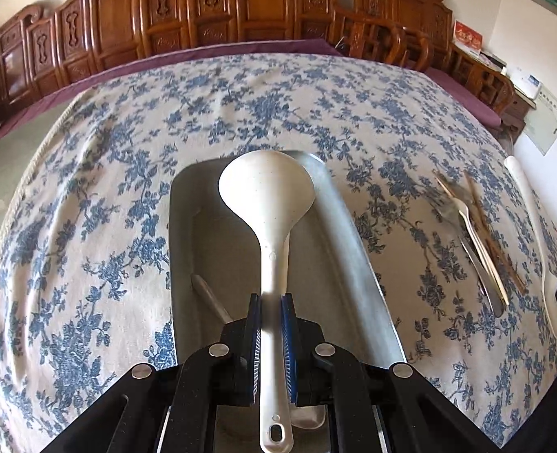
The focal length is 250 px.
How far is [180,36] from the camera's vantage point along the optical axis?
0.845 metres

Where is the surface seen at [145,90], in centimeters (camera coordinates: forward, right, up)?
(38.3, -25.3, 26.5)

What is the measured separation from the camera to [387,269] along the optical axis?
0.208 meters

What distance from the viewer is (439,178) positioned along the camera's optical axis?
11.33 inches

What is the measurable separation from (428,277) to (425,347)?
0.067m

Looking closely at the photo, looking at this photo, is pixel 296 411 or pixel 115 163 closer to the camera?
pixel 296 411

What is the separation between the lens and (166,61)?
2.546 feet

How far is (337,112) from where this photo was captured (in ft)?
1.156

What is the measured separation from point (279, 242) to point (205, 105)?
1.035 feet

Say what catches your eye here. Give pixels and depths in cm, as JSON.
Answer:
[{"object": "white rice paddle", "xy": [268, 202], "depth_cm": 12.1}, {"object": "metal tray", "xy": [347, 247], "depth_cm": 17.5}, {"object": "blue-flowered tablecloth", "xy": [88, 189], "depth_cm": 23.9}]

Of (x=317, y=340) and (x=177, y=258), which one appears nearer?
(x=317, y=340)

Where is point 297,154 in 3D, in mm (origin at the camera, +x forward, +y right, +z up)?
(203, 16, 60)

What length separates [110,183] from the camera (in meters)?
0.246

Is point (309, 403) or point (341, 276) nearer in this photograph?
point (309, 403)

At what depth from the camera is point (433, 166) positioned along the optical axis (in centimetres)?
30.2

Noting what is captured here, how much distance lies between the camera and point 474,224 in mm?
249

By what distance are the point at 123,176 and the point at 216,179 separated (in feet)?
0.454

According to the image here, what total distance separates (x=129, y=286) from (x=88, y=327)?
56 millimetres
